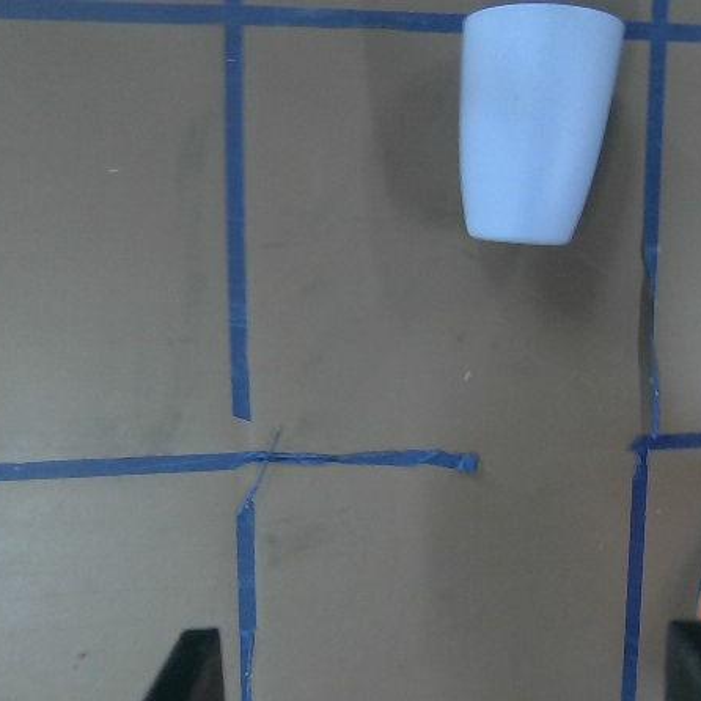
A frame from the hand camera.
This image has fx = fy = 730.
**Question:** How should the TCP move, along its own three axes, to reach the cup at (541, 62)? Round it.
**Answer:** 6 cm to the right / 18 cm up / 19 cm forward

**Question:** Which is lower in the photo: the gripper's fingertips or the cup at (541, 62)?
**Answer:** the gripper's fingertips

